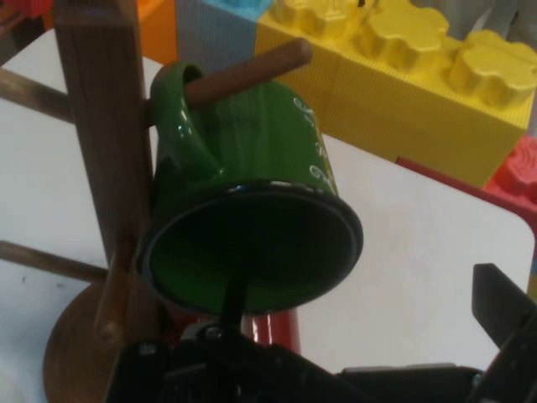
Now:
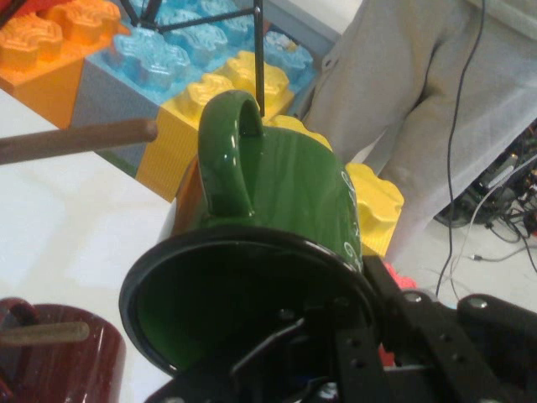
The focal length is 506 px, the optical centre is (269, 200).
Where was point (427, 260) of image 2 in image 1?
out of view
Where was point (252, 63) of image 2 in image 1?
out of view
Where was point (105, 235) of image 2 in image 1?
hidden
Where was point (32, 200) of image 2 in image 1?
hidden
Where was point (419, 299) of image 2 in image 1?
on the gripper
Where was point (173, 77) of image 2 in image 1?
out of view
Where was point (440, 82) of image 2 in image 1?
out of view
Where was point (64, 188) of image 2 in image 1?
hidden
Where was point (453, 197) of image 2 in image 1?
out of view
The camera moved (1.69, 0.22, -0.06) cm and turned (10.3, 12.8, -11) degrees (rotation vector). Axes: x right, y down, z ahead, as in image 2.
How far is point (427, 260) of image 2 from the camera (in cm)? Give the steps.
In image 1: out of view, so can't triangulate
Estimated depth ≈ 176.1 cm
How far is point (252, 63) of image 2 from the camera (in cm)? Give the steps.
In image 1: out of view, so can't triangulate
Estimated depth ≈ 102.7 cm
